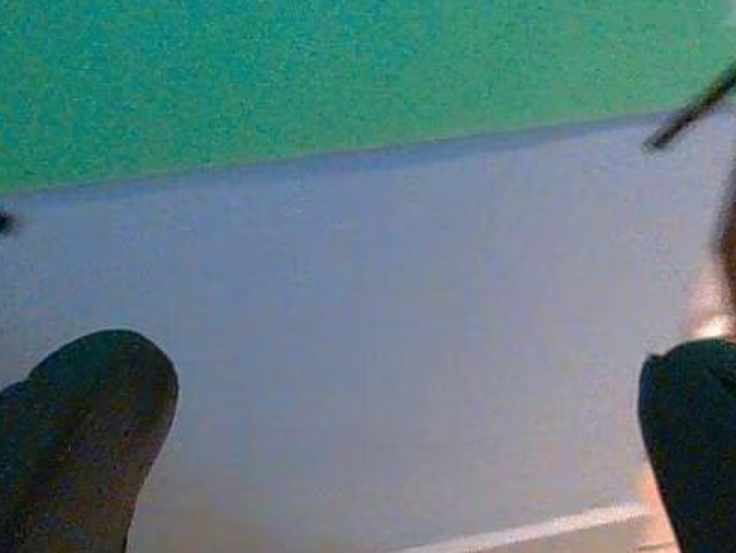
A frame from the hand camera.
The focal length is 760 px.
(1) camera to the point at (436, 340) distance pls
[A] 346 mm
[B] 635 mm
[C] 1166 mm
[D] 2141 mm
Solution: [B] 635 mm
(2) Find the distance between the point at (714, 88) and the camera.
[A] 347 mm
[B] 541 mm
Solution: [B] 541 mm
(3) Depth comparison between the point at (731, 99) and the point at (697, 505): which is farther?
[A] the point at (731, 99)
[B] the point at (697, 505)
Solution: [A] the point at (731, 99)
